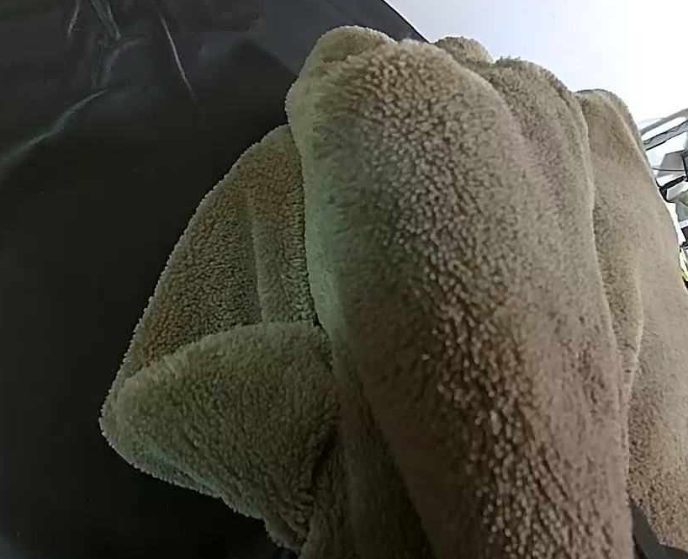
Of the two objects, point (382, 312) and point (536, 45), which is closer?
point (382, 312)

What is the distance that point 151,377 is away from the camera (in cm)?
10.1

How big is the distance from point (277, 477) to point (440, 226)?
5.7 cm

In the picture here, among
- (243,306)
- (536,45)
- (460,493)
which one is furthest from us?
(536,45)

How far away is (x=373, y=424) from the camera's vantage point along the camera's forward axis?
0.087 m

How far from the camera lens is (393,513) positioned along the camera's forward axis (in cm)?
8.1

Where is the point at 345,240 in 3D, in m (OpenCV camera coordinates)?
(0.000, -0.007, 0.090)

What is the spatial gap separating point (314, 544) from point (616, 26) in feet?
5.862

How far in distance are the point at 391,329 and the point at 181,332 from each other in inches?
2.13

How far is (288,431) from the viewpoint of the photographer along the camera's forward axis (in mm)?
97

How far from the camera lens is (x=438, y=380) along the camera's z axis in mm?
78

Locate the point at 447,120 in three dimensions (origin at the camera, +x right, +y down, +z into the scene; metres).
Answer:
(0.018, -0.030, 0.092)

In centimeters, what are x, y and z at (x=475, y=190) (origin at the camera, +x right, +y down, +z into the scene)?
(2.2, -1.6, 8.7)

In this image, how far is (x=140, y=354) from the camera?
11.0 cm

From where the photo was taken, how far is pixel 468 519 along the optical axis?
71 millimetres

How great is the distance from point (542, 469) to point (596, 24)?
5.721 ft

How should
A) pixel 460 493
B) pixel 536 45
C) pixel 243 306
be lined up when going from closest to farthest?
pixel 460 493
pixel 243 306
pixel 536 45

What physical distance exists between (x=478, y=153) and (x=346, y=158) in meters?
0.024

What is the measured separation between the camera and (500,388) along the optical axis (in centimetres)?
7.5

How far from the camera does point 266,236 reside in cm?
11.9

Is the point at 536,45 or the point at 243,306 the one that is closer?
the point at 243,306

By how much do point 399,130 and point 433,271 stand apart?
1.09 inches

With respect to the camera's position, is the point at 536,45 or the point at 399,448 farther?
the point at 536,45
